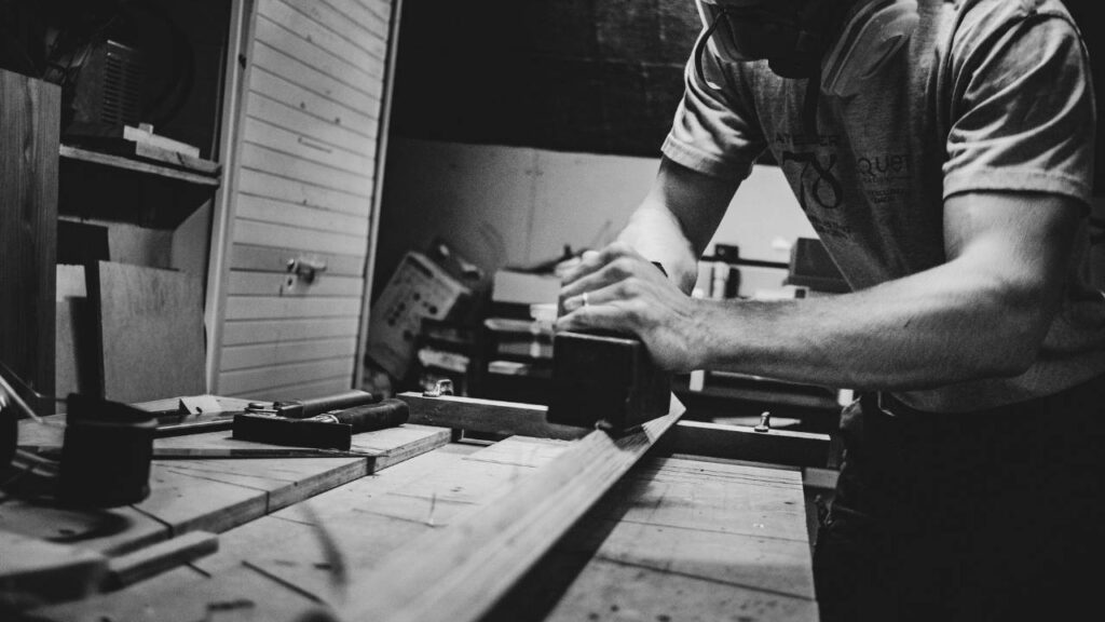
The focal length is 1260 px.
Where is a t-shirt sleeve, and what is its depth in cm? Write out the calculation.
Location: (1021, 107)
Edges: (1021, 14), (1021, 189)
Apparent size = 189 - 14 = 175 px
Real size ≈ 21.1 cm
Distance = focal length * real size / apparent size = 1260 * 21.1 / 175 = 151.9 cm
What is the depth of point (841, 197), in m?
1.85
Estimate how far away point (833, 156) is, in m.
1.85
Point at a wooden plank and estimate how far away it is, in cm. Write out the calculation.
Location: (674, 442)
Edges: (399, 395), (827, 451)
Apparent size = sqrt((827 - 399)^2 + (451 - 395)^2) = 432 px
Real size ≈ 68.6 cm
Distance = focal length * real size / apparent size = 1260 * 68.6 / 432 = 200.1 cm
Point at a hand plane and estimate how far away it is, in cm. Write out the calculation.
Location: (605, 382)
Edges: (553, 367), (670, 397)
Apparent size = sqrt((670 - 553)^2 + (397 - 367)^2) = 121 px
Real size ≈ 15.7 cm
Distance = focal length * real size / apparent size = 1260 * 15.7 / 121 = 163.5 cm
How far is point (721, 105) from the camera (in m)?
1.97
